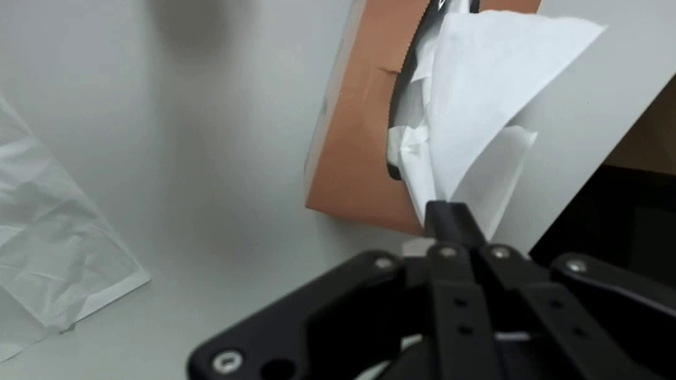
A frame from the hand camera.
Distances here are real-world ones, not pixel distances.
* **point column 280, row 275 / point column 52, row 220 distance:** 21.8 centimetres.
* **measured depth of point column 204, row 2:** 40.7 centimetres.
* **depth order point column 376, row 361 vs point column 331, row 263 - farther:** Point column 331, row 263.
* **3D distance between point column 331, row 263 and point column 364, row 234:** 4.6 centimetres.
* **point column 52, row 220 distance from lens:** 45.1 centimetres.
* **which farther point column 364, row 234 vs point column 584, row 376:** Point column 364, row 234.
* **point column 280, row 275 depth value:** 48.6 centimetres.
